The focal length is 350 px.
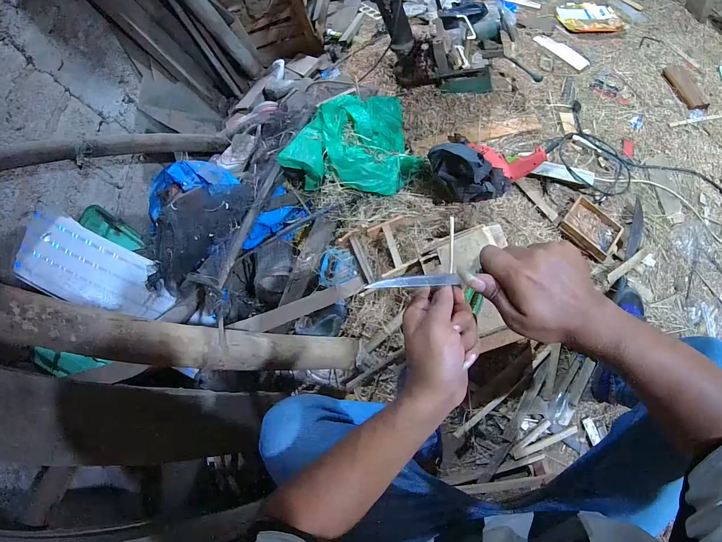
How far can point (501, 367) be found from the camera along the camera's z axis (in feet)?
2.44

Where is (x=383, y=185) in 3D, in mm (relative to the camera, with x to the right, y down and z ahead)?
(57, -222, 902)

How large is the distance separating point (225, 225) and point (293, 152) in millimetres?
257

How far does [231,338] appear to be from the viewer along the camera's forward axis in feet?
2.12

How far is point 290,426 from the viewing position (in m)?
0.41

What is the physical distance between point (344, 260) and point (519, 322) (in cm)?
67.9

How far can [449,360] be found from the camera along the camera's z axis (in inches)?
11.35

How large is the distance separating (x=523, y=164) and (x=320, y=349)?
0.69 metres

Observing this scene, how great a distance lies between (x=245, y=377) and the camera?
35.51 inches

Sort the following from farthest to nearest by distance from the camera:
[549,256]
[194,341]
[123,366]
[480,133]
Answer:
1. [480,133]
2. [123,366]
3. [194,341]
4. [549,256]

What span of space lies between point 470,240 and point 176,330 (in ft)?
1.94

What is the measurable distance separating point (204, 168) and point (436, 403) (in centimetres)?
102.0

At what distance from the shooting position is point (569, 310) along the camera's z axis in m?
0.27

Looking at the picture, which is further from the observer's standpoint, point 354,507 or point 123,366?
point 123,366

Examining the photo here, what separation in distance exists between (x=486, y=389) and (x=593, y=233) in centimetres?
48.9

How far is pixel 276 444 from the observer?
15.59 inches

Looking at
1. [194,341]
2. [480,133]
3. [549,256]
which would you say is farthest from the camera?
[480,133]

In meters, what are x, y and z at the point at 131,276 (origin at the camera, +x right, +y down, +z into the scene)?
(-0.650, 0.022, 0.837)

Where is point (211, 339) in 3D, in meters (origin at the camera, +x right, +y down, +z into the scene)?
(-0.283, 0.128, 0.611)

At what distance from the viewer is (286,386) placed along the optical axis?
950 millimetres

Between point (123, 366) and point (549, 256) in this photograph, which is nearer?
point (549, 256)

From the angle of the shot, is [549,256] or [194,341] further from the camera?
[194,341]

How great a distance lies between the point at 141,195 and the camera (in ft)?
3.50
